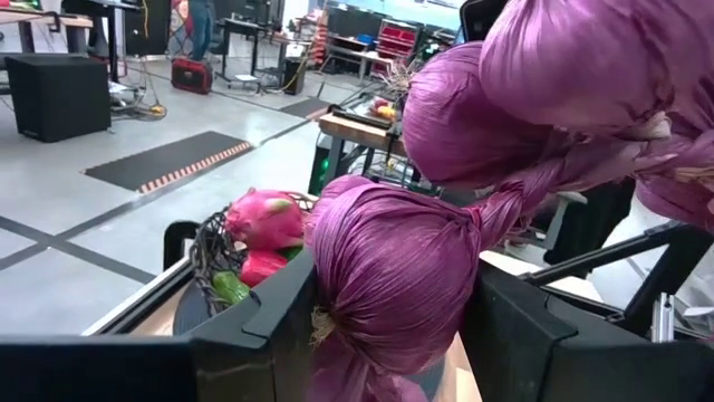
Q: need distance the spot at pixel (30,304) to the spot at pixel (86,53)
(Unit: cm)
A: 298
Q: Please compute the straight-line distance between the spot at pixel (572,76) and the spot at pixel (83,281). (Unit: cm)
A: 202
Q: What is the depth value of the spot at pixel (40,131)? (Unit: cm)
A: 265
